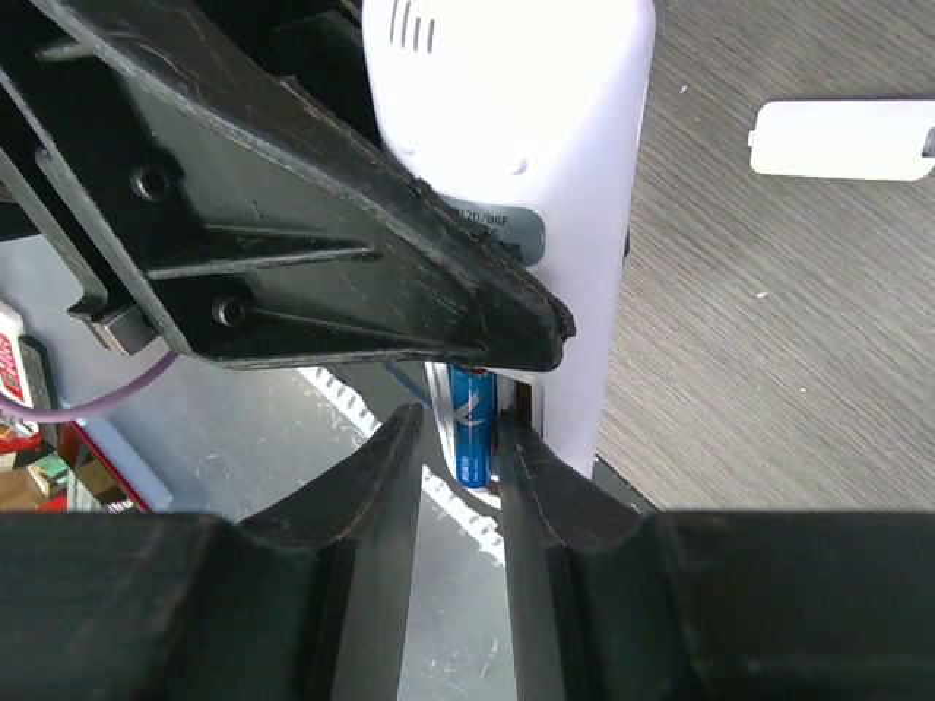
The left/right gap between the gripper fingers and the grey sticker near (517, 227) measures 1.0 cm right.
Straight-line range from the fingertips to the blue battery near (472, 386): 2.3 cm.
